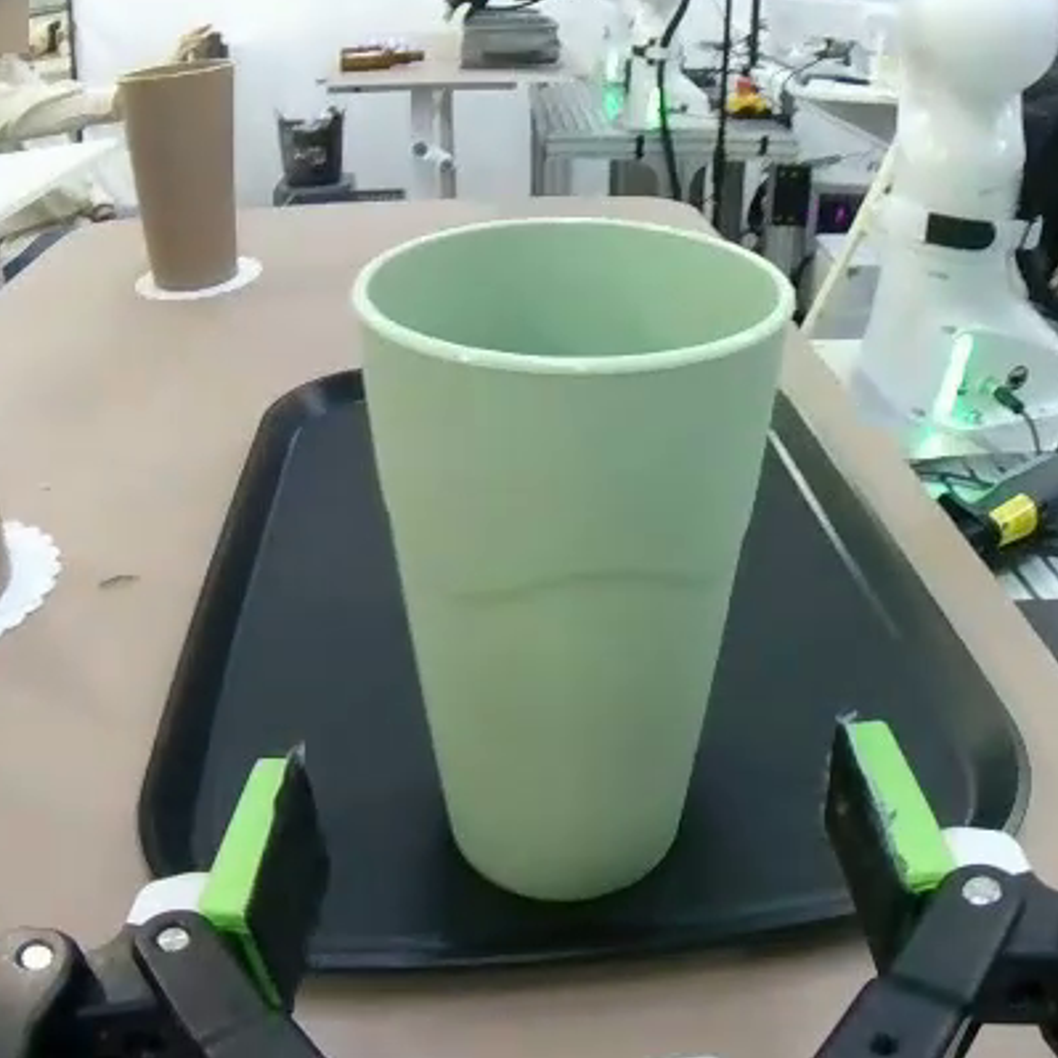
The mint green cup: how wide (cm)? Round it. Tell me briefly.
Looks like 7 cm.
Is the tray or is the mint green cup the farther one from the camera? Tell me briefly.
Farther: the tray
